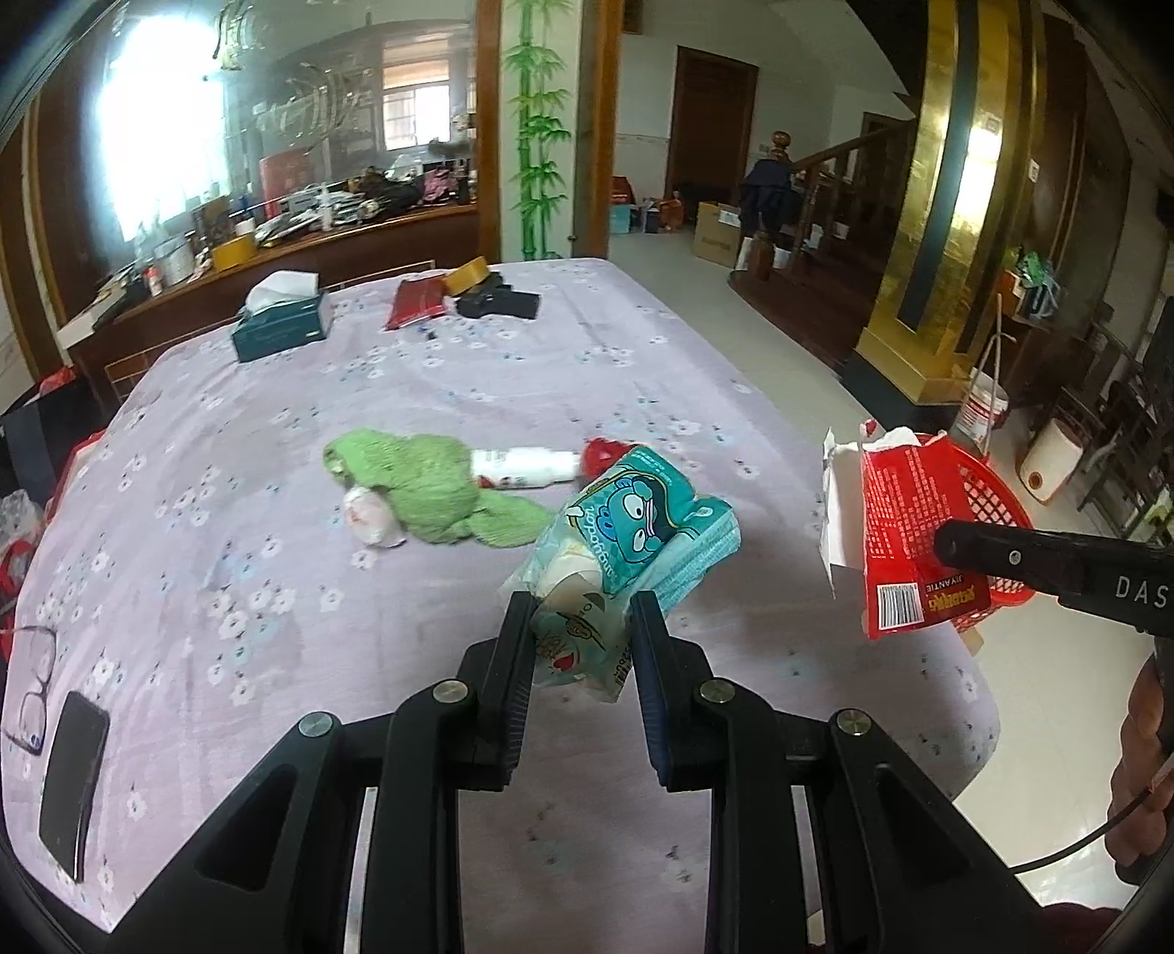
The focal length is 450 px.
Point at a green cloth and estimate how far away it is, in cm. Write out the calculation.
Pixel: (422, 475)
Edges: (406, 528), (466, 445)
Size in pixels = √((466 − 406)² + (528 − 445)²) = 102 px
Real size ≈ 6.7 cm
Distance = focal length × real size ÷ size in pixels = 450 × 6.7 ÷ 102 = 29.6 cm
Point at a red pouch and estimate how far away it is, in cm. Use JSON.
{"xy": [915, 492], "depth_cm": 15.4}
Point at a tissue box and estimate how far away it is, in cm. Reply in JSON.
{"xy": [287, 326], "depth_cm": 49.0}
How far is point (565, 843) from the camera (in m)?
0.169
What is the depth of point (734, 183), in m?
3.866
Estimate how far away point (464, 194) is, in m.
0.795
